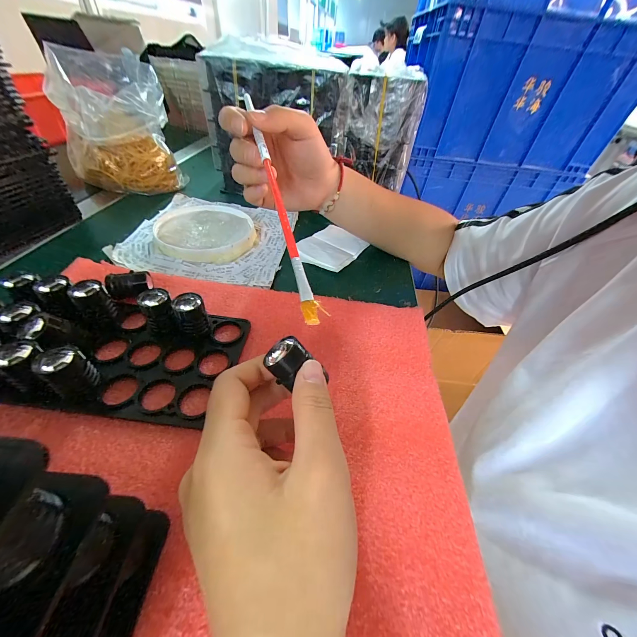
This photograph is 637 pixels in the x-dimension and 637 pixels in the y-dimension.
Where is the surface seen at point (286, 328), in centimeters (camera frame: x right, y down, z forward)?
(-2.9, 0.9, 24.8)

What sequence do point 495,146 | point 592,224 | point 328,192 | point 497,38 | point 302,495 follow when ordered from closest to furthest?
point 302,495
point 592,224
point 328,192
point 497,38
point 495,146

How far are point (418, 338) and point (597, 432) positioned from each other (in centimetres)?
12.6

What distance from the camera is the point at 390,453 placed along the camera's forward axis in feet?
0.58

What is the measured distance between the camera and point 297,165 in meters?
0.26

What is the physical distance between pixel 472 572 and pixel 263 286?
26.3 centimetres

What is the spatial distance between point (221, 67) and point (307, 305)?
1.332 feet

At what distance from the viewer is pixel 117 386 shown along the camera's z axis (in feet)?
0.63

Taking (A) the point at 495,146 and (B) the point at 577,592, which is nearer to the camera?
(B) the point at 577,592

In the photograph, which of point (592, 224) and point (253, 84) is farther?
point (253, 84)

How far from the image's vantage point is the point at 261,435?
0.16 meters

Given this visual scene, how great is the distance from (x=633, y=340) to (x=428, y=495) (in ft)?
0.51

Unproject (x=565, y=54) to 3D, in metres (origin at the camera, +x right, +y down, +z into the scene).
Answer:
(0.534, -0.570, 0.580)

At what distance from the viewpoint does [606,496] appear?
15.4 cm

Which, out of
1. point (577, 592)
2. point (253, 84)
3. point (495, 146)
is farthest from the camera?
point (495, 146)

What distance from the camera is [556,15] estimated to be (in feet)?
1.83

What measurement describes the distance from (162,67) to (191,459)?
88.5 cm

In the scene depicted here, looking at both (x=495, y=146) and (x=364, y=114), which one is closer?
(x=364, y=114)

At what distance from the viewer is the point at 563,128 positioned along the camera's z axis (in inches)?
26.49

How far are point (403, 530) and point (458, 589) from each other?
0.105ft

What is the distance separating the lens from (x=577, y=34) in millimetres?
553

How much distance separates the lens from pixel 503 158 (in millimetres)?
733

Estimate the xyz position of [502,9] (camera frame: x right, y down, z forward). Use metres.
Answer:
(0.374, -0.628, 0.547)
